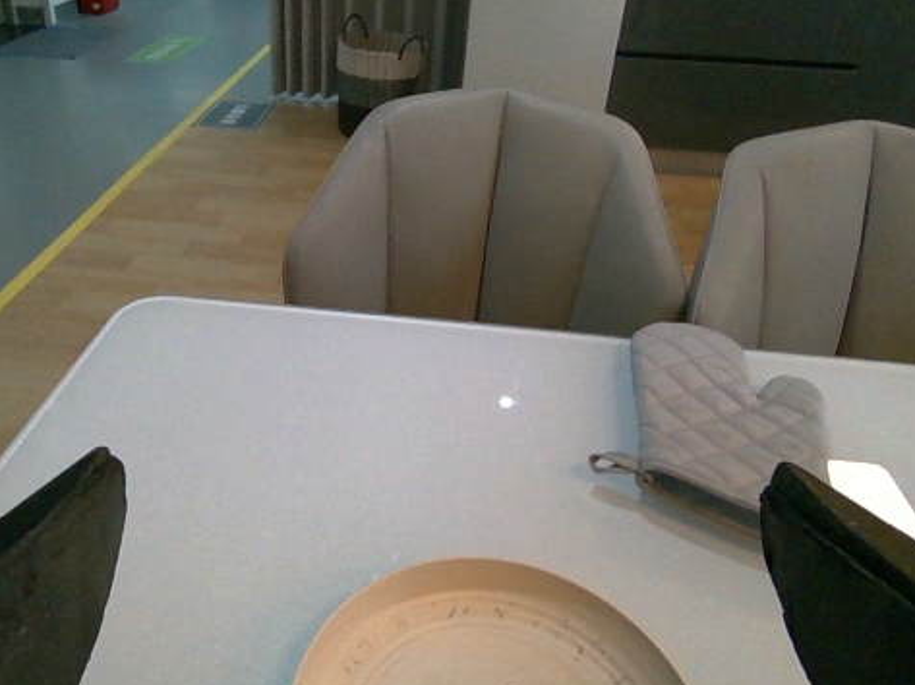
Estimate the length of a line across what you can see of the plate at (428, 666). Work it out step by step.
Actual size ~ 20.9 cm
Opposite edges: (300, 665), (670, 665)
Size in the image = 670 - 300 = 370 px
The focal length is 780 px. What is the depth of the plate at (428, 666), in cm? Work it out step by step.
Distance = focal length * actual size / size in the image = 780 * 20.9 / 370 = 44.1 cm
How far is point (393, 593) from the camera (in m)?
0.481
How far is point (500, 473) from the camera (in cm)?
61.8
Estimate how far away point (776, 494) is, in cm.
9.7
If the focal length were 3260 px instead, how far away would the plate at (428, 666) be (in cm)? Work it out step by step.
Distance = focal length * actual size / size in the image = 3260 * 20.9 / 370 = 184.1 cm
